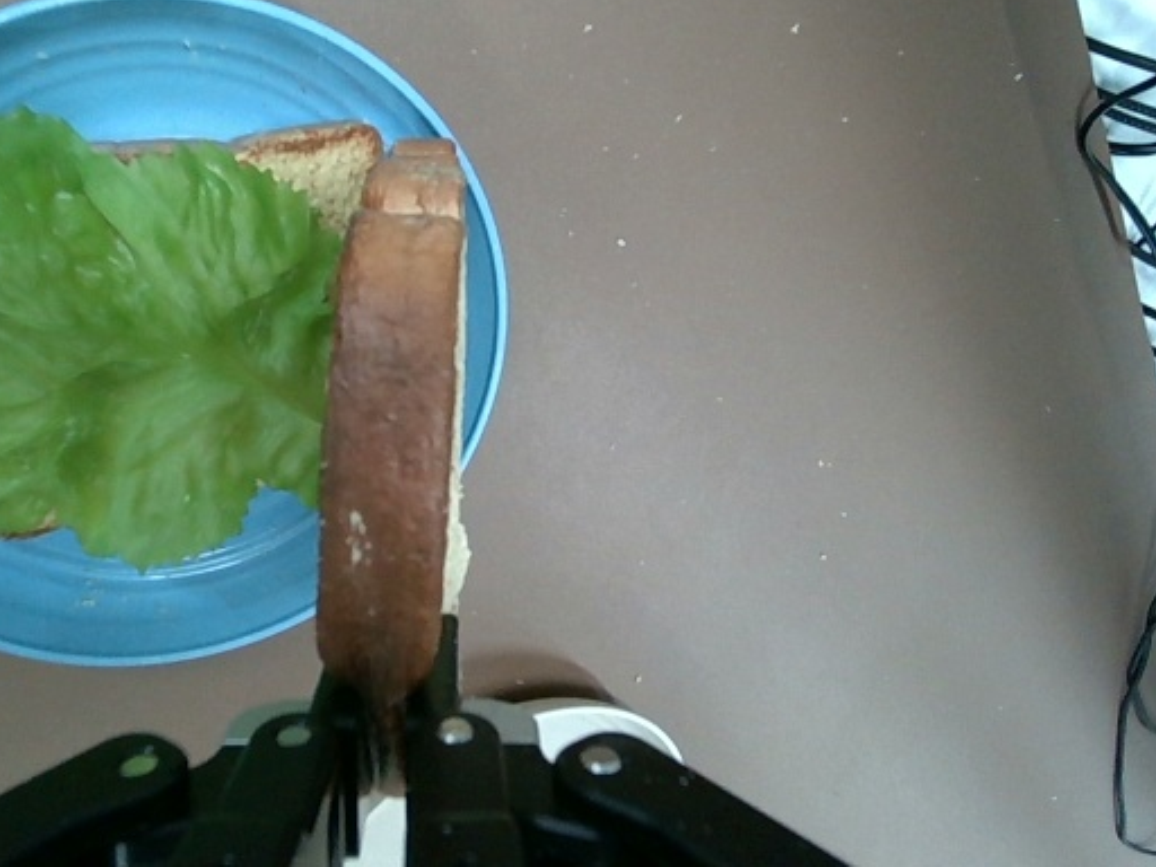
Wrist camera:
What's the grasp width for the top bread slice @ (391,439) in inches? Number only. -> 0.7
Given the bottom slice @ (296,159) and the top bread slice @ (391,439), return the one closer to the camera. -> top bread slice
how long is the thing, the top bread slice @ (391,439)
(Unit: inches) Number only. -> 3.7
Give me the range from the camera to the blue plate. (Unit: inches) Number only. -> 9.0
